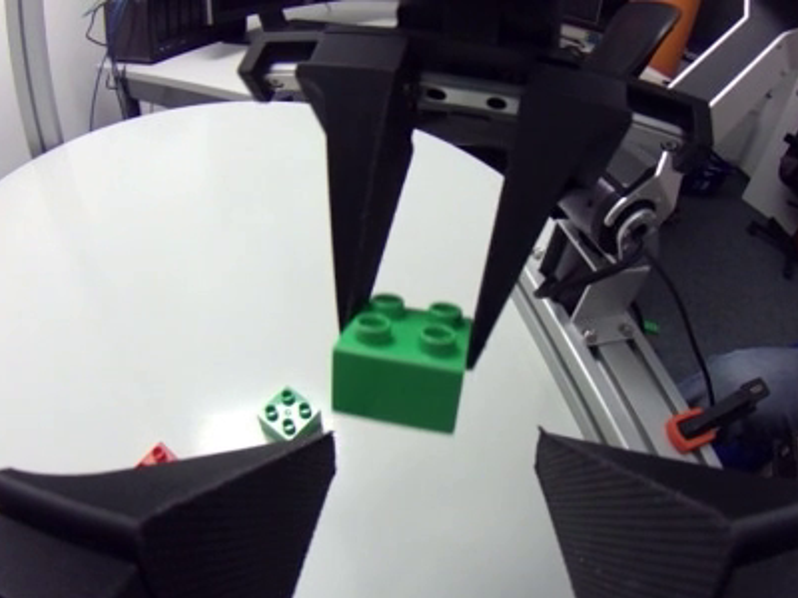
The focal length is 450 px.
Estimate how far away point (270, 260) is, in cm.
40.9
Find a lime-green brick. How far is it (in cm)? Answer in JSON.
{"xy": [401, 345], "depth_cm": 11.3}
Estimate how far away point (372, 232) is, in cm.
12.5
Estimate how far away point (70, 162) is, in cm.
50.9
